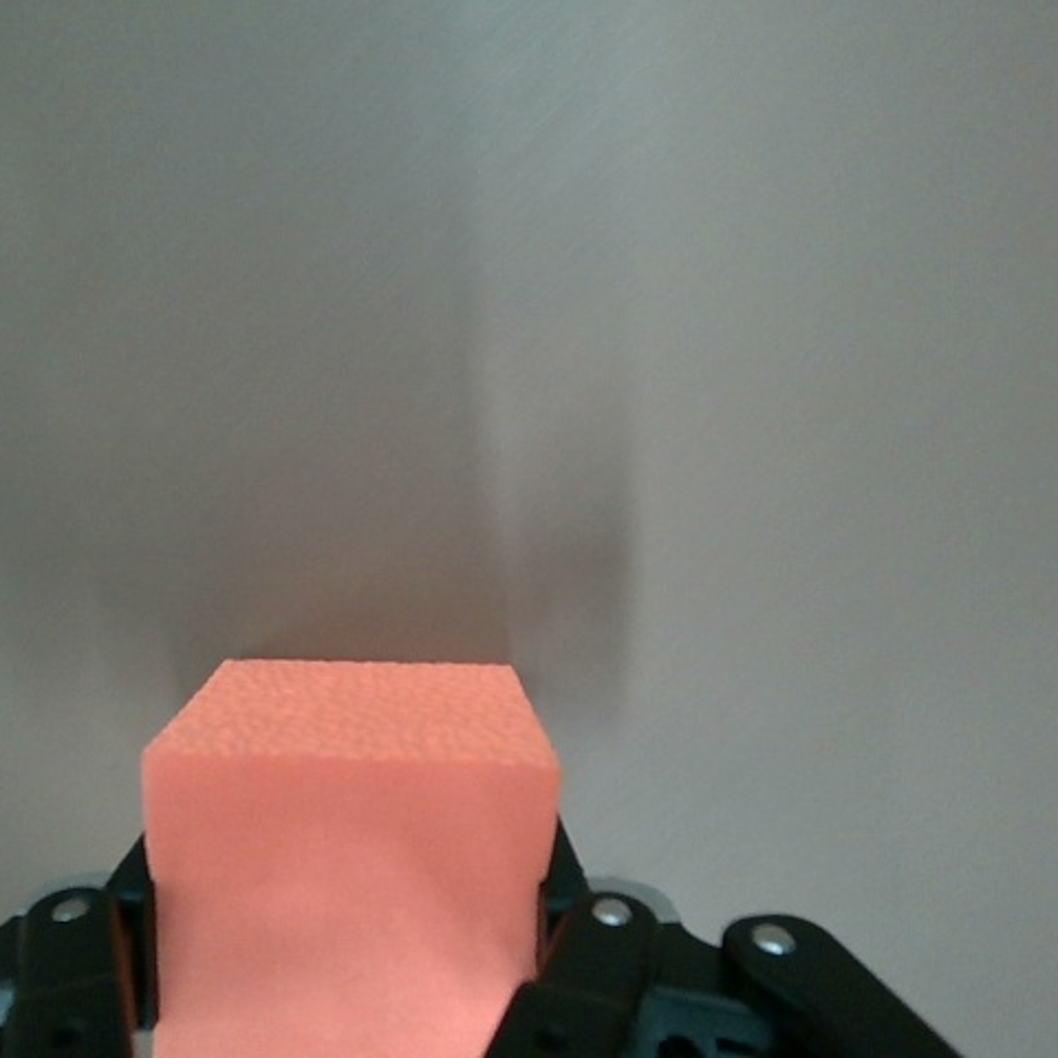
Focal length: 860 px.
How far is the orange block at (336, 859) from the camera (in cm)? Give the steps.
Actual span ≈ 5.5 cm
Edge pixels: (150, 859), (547, 859)
Span in the image = 547 - 150 = 397 px
Distance from the camera = focal length × actual span / span in the image = 860 × 5.5 / 397 = 11.9 cm
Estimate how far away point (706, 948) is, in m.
0.105
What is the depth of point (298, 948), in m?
0.120
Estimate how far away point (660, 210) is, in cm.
16.9
